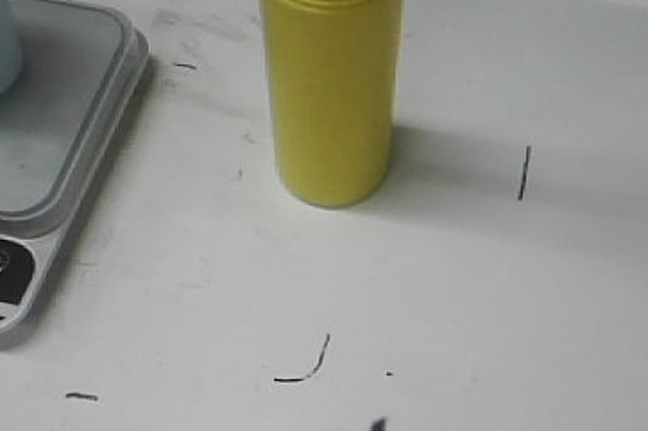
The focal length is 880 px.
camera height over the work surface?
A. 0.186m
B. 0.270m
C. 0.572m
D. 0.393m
D.

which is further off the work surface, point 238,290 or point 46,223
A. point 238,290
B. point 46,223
B.

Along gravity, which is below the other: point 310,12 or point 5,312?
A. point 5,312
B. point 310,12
A.

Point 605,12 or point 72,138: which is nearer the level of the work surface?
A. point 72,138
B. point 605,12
B.

